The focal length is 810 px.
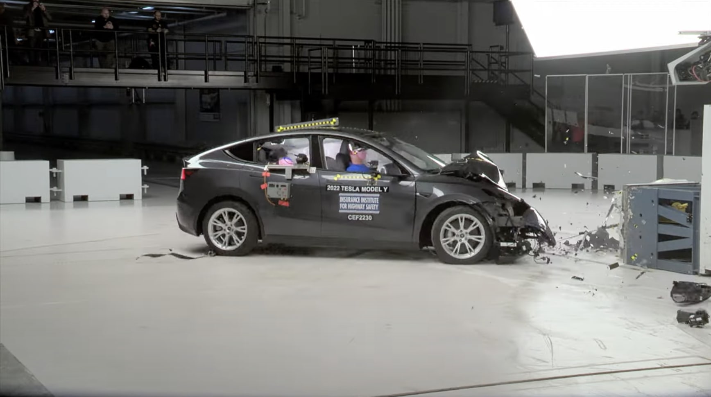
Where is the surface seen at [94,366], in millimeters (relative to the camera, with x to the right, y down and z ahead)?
(-1680, 1084, 5195)

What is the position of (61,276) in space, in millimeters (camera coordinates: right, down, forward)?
(-3050, 806, 8383)

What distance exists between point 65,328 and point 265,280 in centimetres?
232

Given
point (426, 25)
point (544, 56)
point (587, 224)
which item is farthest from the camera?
point (426, 25)

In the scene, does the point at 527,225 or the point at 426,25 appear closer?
the point at 527,225

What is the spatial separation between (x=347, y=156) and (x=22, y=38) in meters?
15.9

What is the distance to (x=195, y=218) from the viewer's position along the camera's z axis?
9.47 m

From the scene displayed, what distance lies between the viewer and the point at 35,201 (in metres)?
15.7

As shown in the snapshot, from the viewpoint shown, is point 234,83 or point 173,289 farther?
point 234,83

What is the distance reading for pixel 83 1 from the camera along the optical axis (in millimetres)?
23203

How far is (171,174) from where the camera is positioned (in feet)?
75.5

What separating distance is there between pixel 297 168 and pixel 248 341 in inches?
147

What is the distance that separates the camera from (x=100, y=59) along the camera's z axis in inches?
898

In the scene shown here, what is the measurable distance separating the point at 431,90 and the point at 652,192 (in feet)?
48.6

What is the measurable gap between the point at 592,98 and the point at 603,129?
2.86 feet

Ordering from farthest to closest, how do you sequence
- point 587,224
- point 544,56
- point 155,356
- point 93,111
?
1. point 93,111
2. point 587,224
3. point 544,56
4. point 155,356

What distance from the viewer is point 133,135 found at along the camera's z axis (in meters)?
32.8

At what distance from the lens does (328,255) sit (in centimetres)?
962

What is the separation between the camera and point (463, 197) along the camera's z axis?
8688 millimetres

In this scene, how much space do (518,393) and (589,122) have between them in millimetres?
15838

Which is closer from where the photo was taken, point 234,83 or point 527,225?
point 527,225

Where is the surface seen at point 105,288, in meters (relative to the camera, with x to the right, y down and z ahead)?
(-2.40, 0.86, 7.74)

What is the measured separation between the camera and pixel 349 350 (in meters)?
5.56
